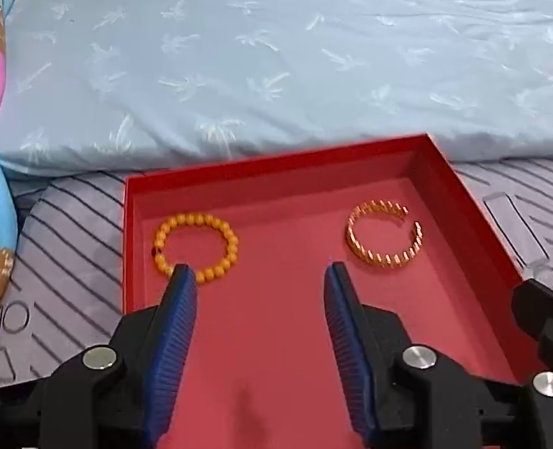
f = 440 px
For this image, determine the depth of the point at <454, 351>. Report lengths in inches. 10.7 in or so.
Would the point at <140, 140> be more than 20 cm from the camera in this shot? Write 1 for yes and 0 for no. 1
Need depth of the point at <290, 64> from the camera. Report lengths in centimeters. Somewhere near 41.9 cm.
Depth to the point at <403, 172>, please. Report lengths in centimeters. Its depth is about 36.3 cm.
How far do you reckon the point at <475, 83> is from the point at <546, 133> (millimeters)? It comes to 92 mm.
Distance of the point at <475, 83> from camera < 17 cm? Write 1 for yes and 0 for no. 0
